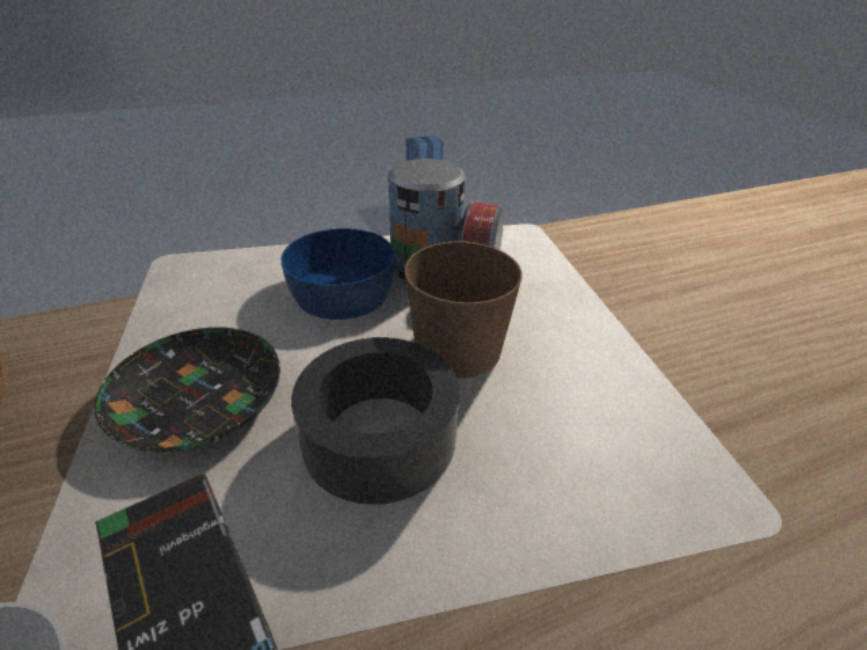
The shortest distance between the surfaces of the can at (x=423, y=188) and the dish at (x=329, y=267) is 0.5 cm.
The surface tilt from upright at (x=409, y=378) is 0°.
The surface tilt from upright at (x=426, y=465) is 0°.
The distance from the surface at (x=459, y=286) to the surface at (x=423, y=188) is 9.5 cm.
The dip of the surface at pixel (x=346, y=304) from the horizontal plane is 80°.
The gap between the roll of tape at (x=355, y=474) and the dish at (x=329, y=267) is 8.3 cm.
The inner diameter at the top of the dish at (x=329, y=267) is 10.5 cm.
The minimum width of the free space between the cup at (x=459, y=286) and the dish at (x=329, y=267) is 4.5 cm.
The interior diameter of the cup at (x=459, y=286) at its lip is 8.9 cm.
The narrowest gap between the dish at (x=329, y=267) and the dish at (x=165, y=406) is 5.9 cm.
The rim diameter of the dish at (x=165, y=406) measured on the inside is 12.6 cm.
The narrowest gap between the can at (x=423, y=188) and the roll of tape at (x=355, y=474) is 14.3 cm.
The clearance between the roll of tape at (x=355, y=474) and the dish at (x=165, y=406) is 2.6 cm.
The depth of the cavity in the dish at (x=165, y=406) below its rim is 2.0 cm.
